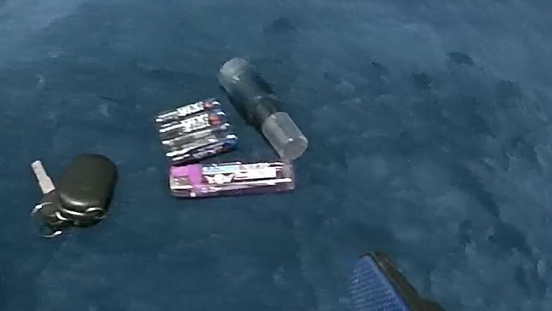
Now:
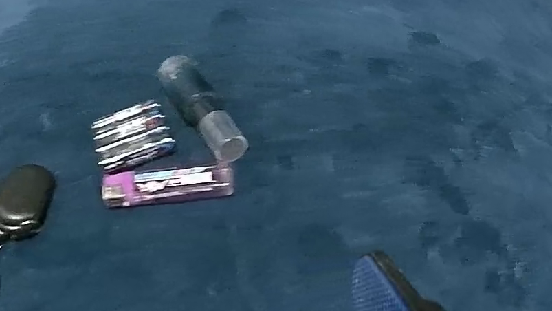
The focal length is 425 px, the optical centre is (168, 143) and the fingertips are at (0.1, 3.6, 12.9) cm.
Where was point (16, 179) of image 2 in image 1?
[80, 167]
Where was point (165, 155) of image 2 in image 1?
[229, 150]
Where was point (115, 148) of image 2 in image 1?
[180, 141]
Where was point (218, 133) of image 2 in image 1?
[281, 133]
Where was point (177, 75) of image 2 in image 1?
[239, 77]
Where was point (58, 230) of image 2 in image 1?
[123, 218]
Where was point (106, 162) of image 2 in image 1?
[173, 154]
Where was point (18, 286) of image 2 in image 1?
[83, 271]
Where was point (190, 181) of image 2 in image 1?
[255, 175]
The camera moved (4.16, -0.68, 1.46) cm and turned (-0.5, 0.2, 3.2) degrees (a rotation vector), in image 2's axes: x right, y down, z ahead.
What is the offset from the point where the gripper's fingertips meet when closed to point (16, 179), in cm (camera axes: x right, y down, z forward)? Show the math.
In image 1: (80, 167)
Lens distortion: too large to triangulate
Depth ≈ 27.9 cm
Right of the camera ≈ -10.5 cm
Down from the camera ≈ 2.5 cm
Offset = (right, down, depth) - fingertips = (-10.5, 2.5, 27.9) - (0.1, 3.6, 12.9) = (-10.6, -1.1, 15.0) cm
Between the fingers? no
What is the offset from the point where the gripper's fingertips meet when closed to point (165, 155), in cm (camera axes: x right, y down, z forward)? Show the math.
In image 1: (229, 150)
Lens distortion: small
With the camera's turn undone = (229, 150) rotated by (0.5, -0.2, -3.2) degrees = (228, 143)
Shift in x = 228 - 165 = 63 px
Pixels from centre = 228 - 168 = 60 px
Depth = (focal length * move right - pixels from centre * move ahead) / shift = (425 * 4.16 - 60 * 1.46) / 63 = (1768 - 87.6) / 63 = 1680.4 / 63 = 26.7 cm
Right of the camera = (x - centre x) * depth / focal length = (165 - 168) * 26.7 / 425 = -0.2 cm
Down from the camera = (y - centre y) * depth / focal length = (155 - 143) * 26.7 / 425 = 0.8 cm
Offset = (right, down, depth) - fingertips = (-0.2, 0.8, 26.7) - (0.1, 3.6, 12.9) = (-0.3, -2.8, 13.8) cm
Between the fingers? no
